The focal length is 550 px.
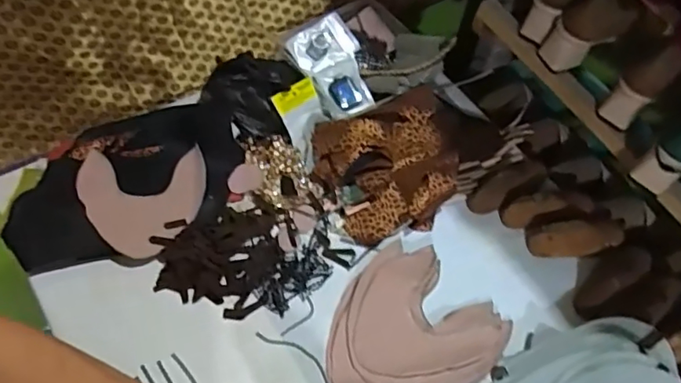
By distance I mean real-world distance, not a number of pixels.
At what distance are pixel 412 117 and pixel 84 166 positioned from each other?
0.462 meters

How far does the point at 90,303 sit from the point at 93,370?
30.8 centimetres

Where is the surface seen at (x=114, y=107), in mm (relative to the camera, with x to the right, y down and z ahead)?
(-375, -139, 915)

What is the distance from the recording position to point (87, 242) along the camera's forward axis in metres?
0.714

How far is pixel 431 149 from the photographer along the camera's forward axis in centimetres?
76.1

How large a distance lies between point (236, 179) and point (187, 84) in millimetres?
270

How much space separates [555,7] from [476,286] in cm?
40.5

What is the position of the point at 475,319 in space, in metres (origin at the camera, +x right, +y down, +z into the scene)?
(0.170, 0.161, 0.695)

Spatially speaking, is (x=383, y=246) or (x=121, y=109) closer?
(x=383, y=246)

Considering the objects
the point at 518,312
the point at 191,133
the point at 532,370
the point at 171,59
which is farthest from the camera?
the point at 171,59

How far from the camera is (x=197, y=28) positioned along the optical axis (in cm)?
89.5

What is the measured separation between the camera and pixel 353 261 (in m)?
0.750

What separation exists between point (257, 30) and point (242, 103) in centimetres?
23.0

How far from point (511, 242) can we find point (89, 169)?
0.595 metres

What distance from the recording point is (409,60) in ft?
2.857

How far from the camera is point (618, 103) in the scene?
718mm

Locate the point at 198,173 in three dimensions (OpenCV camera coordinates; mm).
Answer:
(-200, -26, 772)

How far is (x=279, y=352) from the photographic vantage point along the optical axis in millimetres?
671

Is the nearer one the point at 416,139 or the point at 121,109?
the point at 416,139

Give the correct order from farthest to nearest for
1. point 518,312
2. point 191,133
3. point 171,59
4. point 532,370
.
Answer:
point 171,59 → point 191,133 → point 518,312 → point 532,370

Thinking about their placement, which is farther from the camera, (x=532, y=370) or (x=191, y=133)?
(x=191, y=133)

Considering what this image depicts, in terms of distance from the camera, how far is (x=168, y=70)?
0.921 meters

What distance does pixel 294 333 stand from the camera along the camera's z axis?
686mm
